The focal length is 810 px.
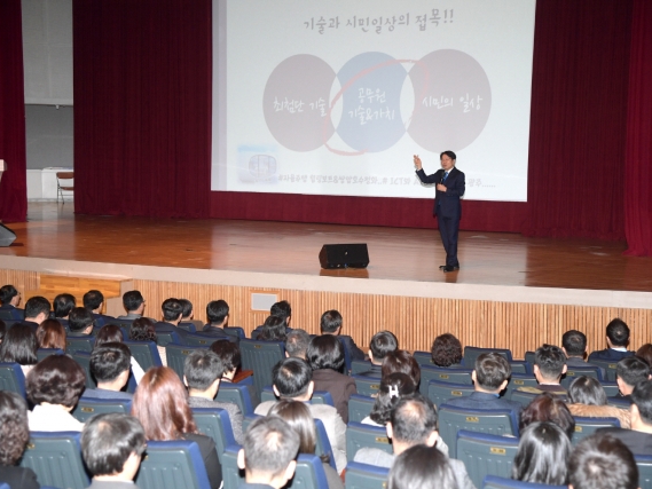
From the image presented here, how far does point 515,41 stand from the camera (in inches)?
438

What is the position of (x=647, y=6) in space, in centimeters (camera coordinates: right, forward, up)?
(360, 913, 266)

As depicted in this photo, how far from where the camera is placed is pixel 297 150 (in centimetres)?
1247

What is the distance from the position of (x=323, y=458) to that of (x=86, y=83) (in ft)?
44.0

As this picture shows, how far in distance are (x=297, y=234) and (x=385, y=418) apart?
8.54m

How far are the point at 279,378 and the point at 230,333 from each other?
261 centimetres

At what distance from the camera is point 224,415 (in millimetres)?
3072

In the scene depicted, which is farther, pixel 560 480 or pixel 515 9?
pixel 515 9

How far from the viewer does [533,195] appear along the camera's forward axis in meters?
11.6

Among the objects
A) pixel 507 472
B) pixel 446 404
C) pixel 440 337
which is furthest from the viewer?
pixel 440 337

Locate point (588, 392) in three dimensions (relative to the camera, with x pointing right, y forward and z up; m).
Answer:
(1.09, 3.39, -0.61)

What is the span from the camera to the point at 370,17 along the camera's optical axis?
39.2 ft

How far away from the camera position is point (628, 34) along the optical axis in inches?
426

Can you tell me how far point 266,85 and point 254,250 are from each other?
422 cm

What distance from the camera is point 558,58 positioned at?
11235mm

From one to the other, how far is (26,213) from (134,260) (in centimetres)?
631

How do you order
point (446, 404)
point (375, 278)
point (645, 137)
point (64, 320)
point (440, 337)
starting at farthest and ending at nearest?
point (645, 137) → point (375, 278) → point (64, 320) → point (440, 337) → point (446, 404)

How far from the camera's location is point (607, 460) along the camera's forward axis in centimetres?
201

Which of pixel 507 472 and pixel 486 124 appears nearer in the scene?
pixel 507 472

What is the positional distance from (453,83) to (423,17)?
1.04 m

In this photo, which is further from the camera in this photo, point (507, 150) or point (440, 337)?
point (507, 150)

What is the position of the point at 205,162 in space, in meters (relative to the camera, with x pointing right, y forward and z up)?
(-2.07, 13.98, 1.42)

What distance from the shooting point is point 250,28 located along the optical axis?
42.2 feet
